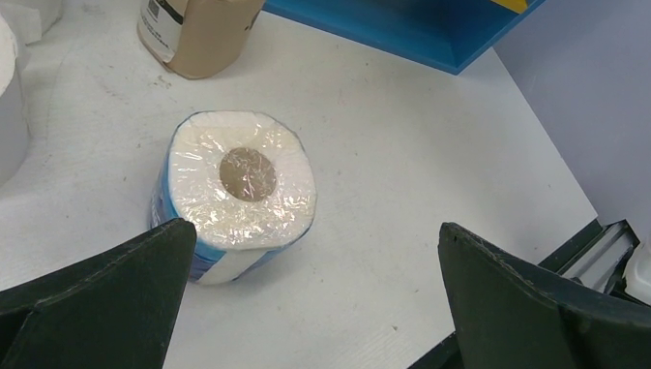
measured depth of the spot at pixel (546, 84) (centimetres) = 73.4
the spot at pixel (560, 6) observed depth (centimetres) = 68.5
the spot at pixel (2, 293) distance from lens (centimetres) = 8.1
